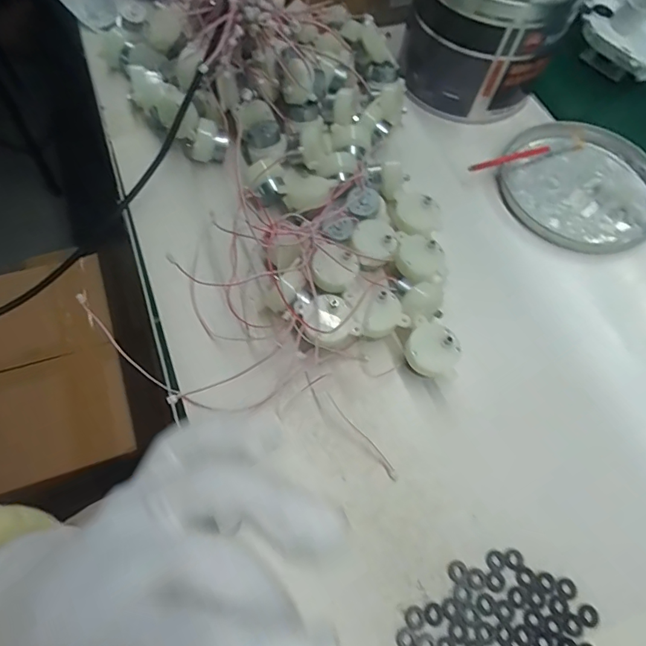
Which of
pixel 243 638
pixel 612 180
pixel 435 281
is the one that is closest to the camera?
pixel 243 638

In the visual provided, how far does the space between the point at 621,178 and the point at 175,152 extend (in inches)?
14.38

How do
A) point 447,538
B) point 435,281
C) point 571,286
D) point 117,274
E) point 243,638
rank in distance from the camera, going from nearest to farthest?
point 243,638 → point 447,538 → point 435,281 → point 571,286 → point 117,274

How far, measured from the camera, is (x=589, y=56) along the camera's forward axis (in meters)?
0.478

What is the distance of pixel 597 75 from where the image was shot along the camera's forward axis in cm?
48.7

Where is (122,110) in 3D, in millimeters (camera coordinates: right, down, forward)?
(-179, -189, 397)

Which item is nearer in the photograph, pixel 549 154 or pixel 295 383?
pixel 295 383

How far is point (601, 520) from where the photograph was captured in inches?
11.10

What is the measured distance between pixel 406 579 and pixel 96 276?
1.747 ft

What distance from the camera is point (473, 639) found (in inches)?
9.68

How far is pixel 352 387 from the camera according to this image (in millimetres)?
297

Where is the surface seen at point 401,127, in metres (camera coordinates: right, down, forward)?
(0.068, -0.172, 0.406)

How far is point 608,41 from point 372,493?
1.546ft

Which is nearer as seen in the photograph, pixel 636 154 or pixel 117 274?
pixel 636 154

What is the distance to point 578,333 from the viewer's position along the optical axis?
1.101ft

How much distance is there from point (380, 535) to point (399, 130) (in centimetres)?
32.0

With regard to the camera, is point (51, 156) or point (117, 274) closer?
point (117, 274)

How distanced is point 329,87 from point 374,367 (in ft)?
0.809

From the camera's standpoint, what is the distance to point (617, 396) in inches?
12.63

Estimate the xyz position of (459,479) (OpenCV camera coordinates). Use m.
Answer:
(0.081, 0.094, 0.285)

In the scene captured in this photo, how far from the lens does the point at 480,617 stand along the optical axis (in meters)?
0.252

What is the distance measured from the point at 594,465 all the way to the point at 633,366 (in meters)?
0.080

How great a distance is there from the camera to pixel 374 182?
35.3 cm
